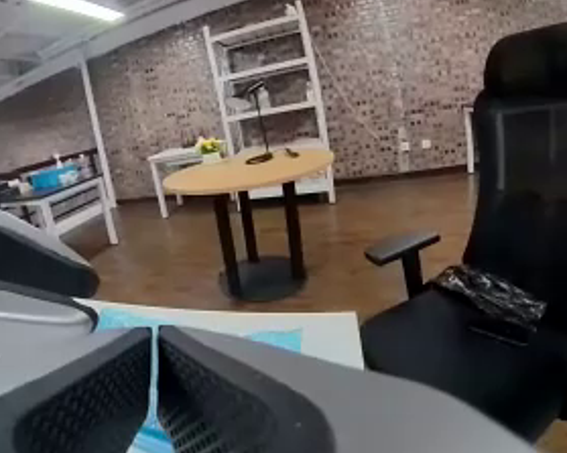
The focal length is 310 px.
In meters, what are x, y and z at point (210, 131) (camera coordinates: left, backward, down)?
(0.873, -3.695, -1.198)

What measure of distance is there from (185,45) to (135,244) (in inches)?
101.07

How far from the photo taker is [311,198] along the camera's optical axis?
3.518m

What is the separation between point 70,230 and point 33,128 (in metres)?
2.371

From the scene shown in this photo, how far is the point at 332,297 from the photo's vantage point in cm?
182.8

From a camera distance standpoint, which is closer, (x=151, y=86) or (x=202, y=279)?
(x=202, y=279)

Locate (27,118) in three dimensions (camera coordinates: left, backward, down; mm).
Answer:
(4278, -3766, -1787)

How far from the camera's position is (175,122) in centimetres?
368.9

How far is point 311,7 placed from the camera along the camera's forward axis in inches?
120.83

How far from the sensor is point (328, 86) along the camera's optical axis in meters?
3.397

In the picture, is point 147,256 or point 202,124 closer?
point 147,256

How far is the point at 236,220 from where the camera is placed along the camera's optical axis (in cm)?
313.4

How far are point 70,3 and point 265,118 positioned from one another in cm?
248.9

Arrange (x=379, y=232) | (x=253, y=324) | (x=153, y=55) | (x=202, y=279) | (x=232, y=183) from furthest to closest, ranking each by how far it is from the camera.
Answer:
1. (x=153, y=55)
2. (x=379, y=232)
3. (x=202, y=279)
4. (x=232, y=183)
5. (x=253, y=324)

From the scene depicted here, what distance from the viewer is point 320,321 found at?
44.8cm

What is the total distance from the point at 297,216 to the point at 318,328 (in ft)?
4.714

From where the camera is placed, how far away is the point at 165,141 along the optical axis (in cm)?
379.4

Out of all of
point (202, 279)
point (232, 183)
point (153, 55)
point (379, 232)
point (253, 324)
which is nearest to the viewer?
point (253, 324)

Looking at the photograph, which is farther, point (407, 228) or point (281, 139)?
point (281, 139)

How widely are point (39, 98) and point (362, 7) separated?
4967 mm

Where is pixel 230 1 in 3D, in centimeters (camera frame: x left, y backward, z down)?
(42.8, -302.8, -262.1)

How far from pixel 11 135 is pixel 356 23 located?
5878mm

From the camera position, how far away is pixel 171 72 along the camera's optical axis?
3.440 metres
